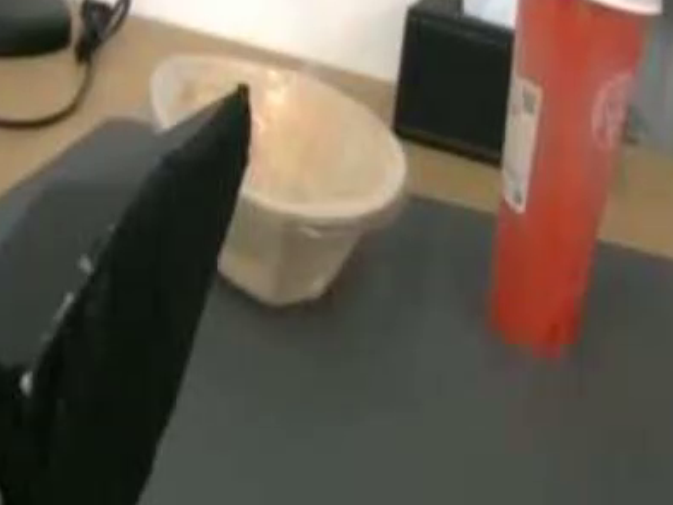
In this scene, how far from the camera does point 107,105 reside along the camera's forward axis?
2.446 ft

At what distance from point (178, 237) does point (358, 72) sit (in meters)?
0.845

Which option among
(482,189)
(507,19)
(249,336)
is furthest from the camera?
(507,19)

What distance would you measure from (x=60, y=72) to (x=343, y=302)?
1.274ft

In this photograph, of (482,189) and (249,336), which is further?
(482,189)

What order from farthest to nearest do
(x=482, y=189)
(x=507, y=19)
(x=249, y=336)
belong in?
(x=507, y=19)
(x=482, y=189)
(x=249, y=336)

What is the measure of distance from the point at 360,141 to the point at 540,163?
0.143 meters

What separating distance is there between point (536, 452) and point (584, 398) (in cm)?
6.1

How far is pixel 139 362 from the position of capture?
0.107 m

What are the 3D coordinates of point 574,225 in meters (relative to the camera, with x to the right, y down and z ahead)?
(0.138, -0.012, 0.470)

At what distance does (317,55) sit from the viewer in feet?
3.126

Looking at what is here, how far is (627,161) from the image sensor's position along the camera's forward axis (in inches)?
32.75

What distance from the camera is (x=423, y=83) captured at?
30.05 inches

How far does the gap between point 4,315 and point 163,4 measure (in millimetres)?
926

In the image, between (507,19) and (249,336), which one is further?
(507,19)

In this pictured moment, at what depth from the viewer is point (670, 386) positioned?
19.11 inches

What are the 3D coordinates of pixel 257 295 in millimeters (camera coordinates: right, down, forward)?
(-43, 17, 501)

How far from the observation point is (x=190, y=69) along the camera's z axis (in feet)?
1.943

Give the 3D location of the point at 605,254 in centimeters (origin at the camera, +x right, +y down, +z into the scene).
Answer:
(21.0, 0.2, 63.0)

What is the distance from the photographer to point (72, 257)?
0.323ft

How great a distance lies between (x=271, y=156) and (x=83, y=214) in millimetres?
500

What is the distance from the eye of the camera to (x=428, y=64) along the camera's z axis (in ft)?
2.483
